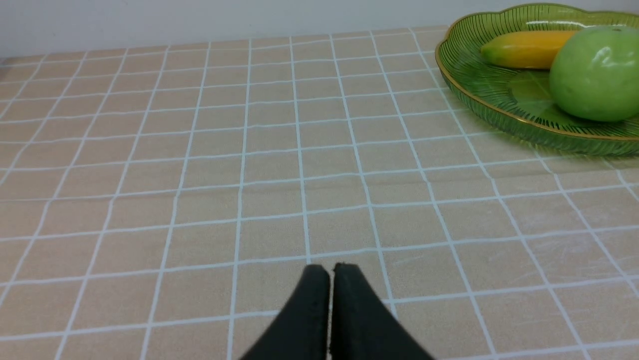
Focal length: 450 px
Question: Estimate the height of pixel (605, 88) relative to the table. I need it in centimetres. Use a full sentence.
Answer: Pixel (605, 88) is 4.5 centimetres above the table.

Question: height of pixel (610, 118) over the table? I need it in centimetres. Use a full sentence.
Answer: Pixel (610, 118) is 1.6 centimetres above the table.

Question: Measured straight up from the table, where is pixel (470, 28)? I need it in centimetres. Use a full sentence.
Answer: Relative to the table, the height of pixel (470, 28) is 3.5 centimetres.

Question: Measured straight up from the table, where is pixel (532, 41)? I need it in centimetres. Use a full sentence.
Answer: Measured up from the table, pixel (532, 41) is at 3.3 centimetres.

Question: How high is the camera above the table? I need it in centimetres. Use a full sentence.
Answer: The lens's height over the table is 22.5 centimetres.

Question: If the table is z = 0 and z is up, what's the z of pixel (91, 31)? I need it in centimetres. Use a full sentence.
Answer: Relative to the table, the height of pixel (91, 31) is 2.1 centimetres.

